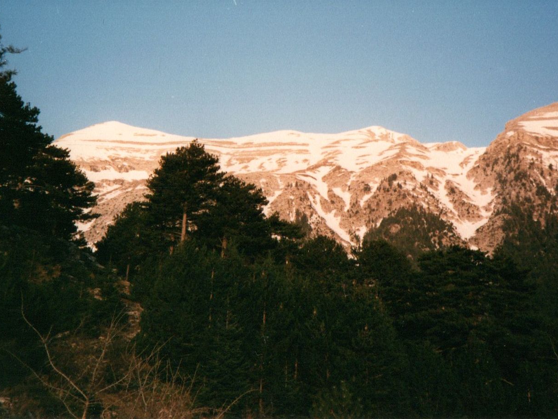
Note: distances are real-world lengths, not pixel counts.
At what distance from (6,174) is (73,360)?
16716 mm

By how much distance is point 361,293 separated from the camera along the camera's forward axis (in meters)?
32.8

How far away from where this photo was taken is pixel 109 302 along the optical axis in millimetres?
25140

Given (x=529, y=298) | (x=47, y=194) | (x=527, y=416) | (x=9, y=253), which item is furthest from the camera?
(x=529, y=298)

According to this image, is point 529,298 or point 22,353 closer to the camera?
point 22,353

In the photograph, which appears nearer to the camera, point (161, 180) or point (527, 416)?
point (527, 416)

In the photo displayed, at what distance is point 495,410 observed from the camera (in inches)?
1014

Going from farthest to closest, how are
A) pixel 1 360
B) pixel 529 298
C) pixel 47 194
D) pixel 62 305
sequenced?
pixel 529 298 → pixel 47 194 → pixel 62 305 → pixel 1 360

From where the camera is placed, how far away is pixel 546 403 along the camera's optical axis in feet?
84.1

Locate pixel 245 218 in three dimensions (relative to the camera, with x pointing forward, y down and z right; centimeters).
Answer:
(3986, 81, -297)

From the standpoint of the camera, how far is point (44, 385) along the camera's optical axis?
14.7 m

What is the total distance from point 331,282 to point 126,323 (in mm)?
22365

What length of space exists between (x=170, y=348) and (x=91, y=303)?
4677mm

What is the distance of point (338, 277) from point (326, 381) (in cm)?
2020

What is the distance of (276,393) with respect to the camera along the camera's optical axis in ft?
83.9

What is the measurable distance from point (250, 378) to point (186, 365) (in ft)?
13.9

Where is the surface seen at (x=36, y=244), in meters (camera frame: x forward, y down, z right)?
(28.62, 2.19, -14.97)

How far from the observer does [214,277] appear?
27.5m

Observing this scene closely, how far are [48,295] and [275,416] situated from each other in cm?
1416

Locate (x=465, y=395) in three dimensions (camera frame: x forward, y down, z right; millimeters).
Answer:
(26681, 11747, 11829)

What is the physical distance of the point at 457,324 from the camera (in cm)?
3632

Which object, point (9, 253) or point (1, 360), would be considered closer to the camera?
point (1, 360)

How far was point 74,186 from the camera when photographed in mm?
40046
